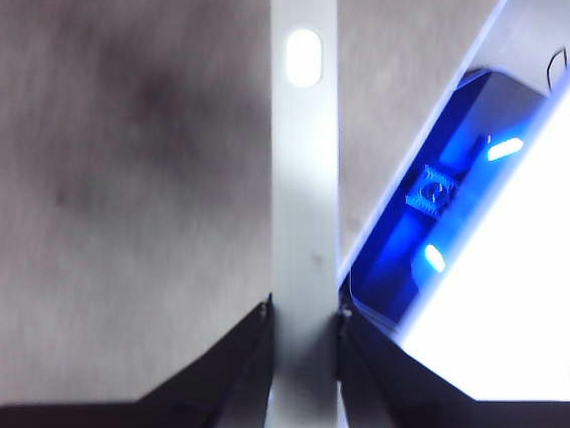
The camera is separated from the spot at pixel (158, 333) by 0.256 metres.
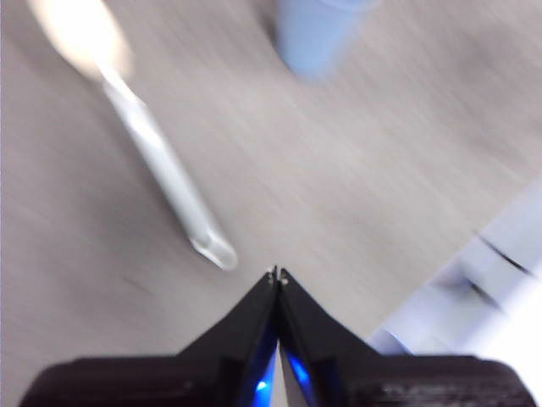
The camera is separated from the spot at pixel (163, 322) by 0.297 metres.
